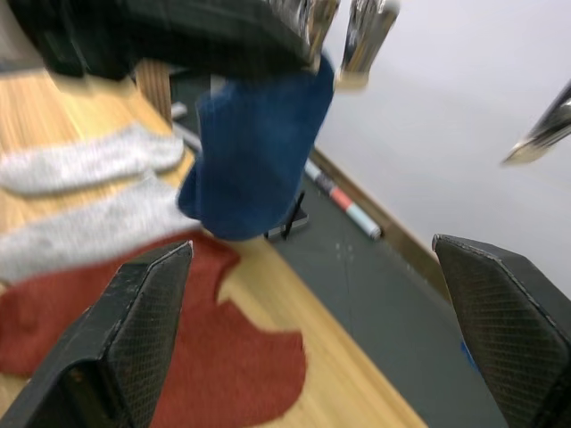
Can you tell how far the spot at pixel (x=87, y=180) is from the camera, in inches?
Somewhere near 14.0 inches.
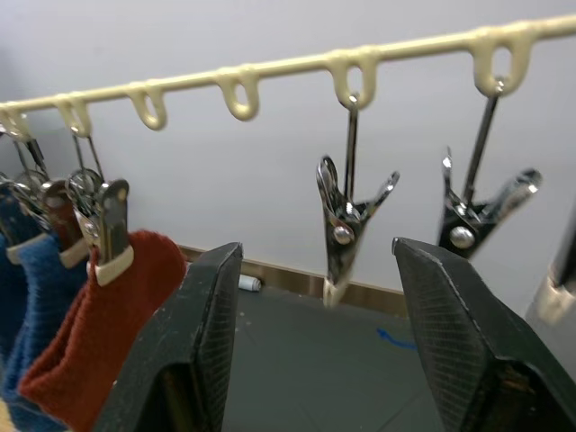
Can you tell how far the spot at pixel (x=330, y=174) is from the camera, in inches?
Somewhere near 6.3 inches.
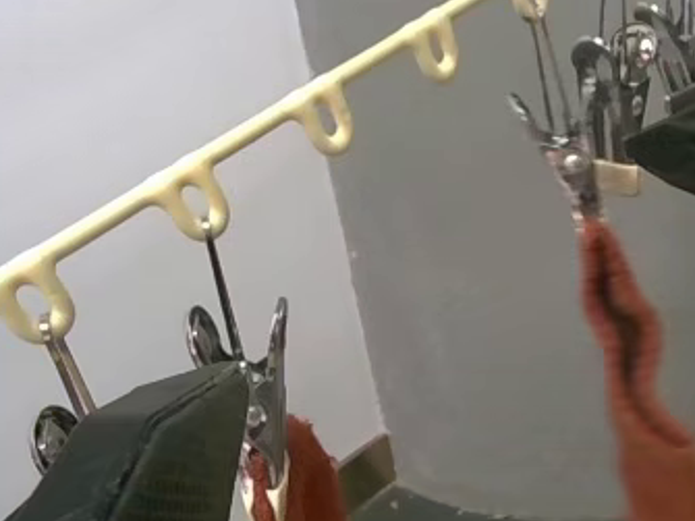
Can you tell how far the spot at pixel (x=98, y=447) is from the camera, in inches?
Somewhere near 3.0 inches.
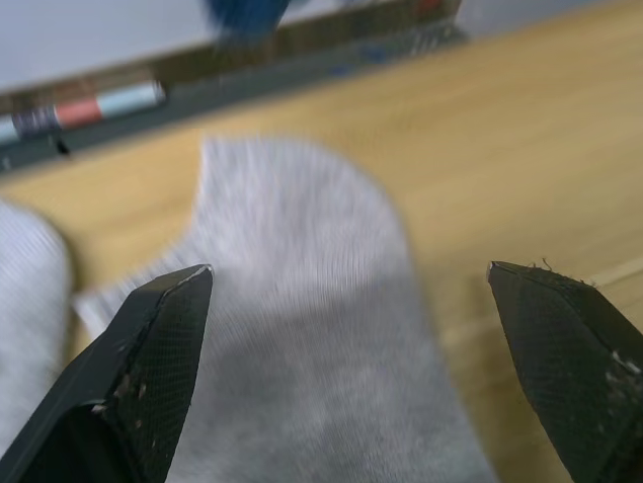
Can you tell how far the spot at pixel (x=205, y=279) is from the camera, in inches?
Somewhere near 4.0 inches.
